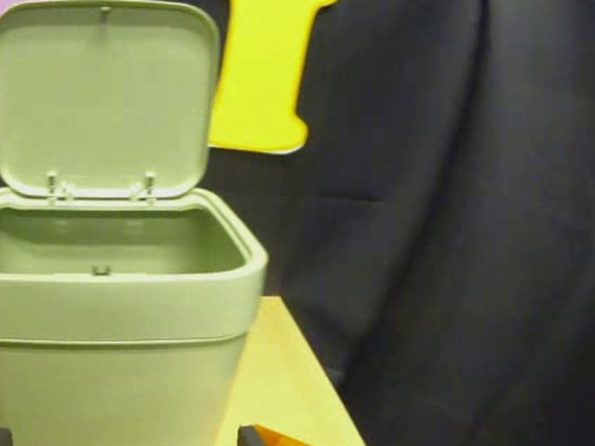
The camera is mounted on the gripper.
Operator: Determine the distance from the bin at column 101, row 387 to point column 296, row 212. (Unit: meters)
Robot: 0.491
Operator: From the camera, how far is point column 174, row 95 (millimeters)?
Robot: 368
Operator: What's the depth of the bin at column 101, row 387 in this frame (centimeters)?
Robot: 24.7
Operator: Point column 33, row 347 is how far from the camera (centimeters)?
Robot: 21.8
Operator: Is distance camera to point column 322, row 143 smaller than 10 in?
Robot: No
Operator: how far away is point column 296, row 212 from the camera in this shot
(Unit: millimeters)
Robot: 704
